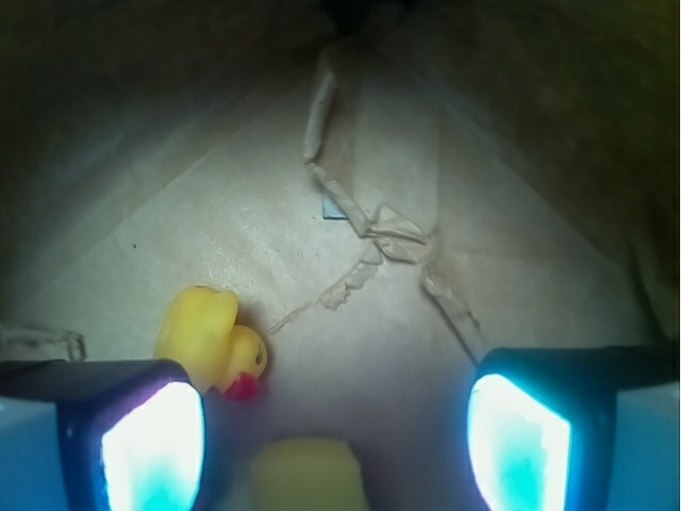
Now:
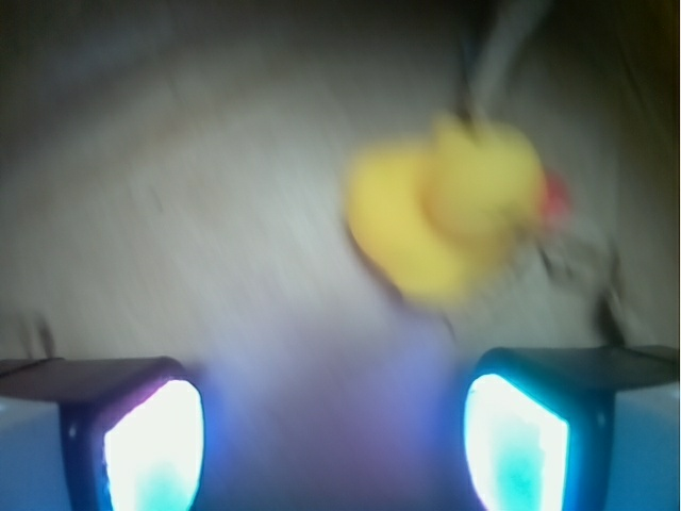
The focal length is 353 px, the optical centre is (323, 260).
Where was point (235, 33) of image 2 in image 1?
[182, 131]
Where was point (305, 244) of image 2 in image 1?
[239, 261]
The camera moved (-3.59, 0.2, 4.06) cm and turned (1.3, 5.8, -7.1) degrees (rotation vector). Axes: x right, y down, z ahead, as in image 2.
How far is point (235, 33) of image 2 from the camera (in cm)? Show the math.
In image 1: (182, 131)
Lens distortion: too large to triangulate
Depth ≈ 7.6 cm
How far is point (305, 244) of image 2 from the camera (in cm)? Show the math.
In image 1: (239, 261)
Lens distortion: small
Corrected for the turn = (239, 261) rotated by (-1.3, -5.8, 7.1) degrees = (200, 256)
Disparity in x = 200 - 305 = -105 px
Pixels from centre = 200 - 323 = -123 px
Depth = (focal length · move right - pixels from centre · move ahead) / disparity = (353 · (-3.59) - (-123) · 4.06) / (-105) = (-1267.27 - (-499.38)) / (-105) = -767.89 / (-105) = 7.3 cm
